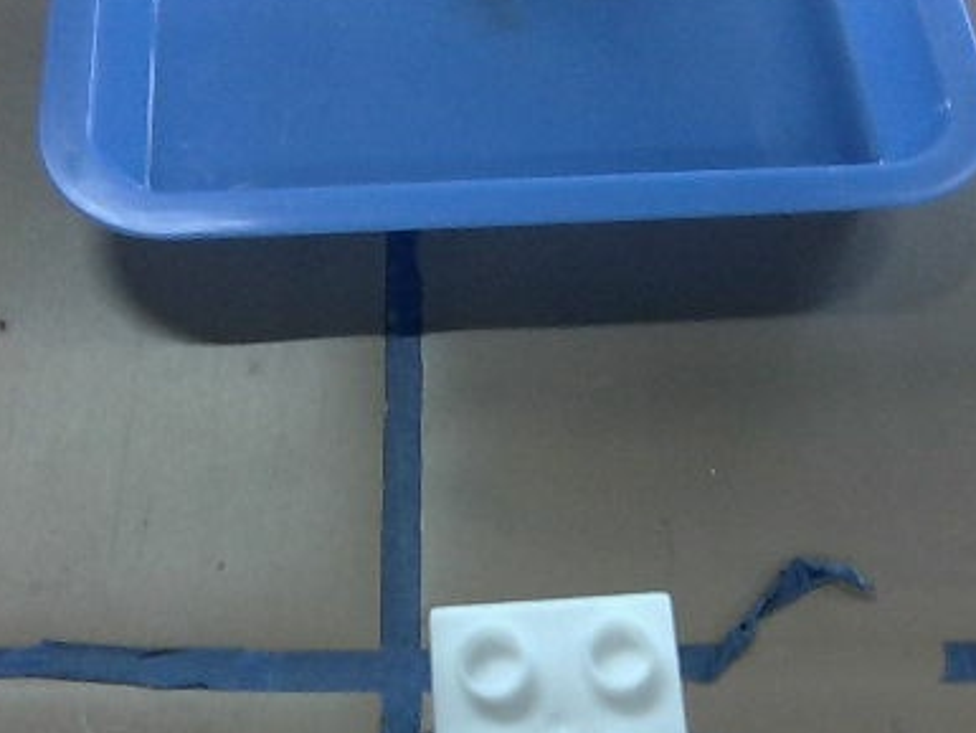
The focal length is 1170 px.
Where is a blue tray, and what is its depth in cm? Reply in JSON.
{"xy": [688, 8], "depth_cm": 37.9}
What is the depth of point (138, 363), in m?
0.32
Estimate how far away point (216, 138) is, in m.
0.35
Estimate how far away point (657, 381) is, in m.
0.32
